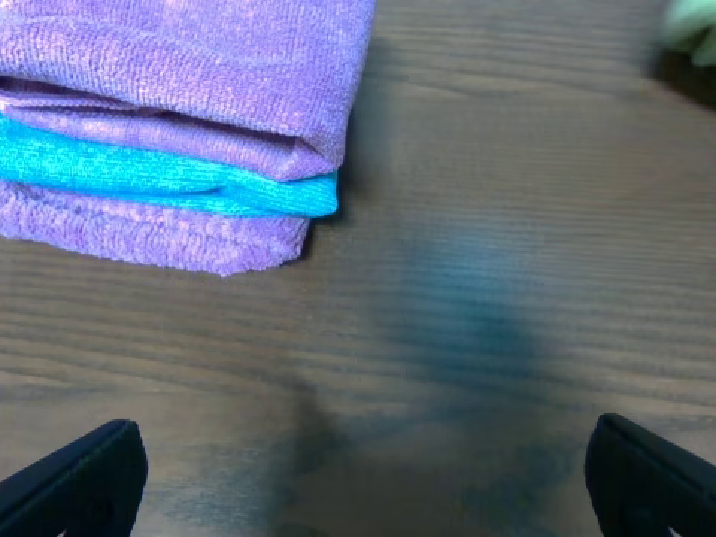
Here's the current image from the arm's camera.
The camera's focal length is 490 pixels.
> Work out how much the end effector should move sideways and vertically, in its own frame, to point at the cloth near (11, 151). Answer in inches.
left: 5.4; up: 1.2
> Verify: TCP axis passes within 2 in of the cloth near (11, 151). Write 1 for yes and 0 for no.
0
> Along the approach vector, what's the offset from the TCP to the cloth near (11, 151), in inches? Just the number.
4.8
